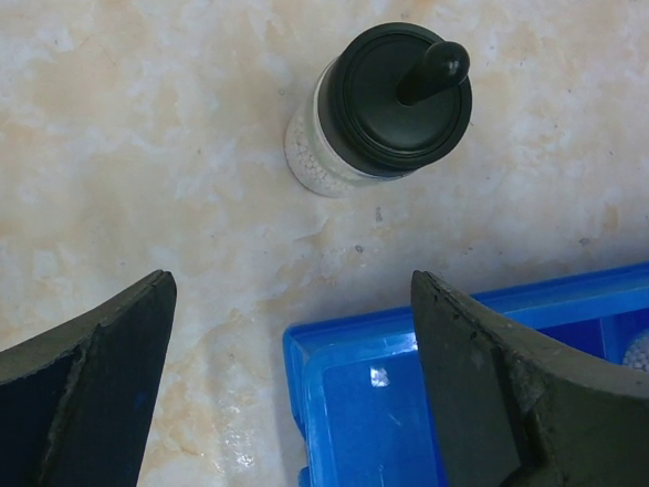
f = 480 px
How should I move, left or right, to get my gripper in line with the black cap?
The black cap is positioned to the gripper's right.
how far do the fingers have to go forward to get to the black cap
Answer in mm.
For the fingertips to be even with the black cap, the arm must advance 71 millimetres.
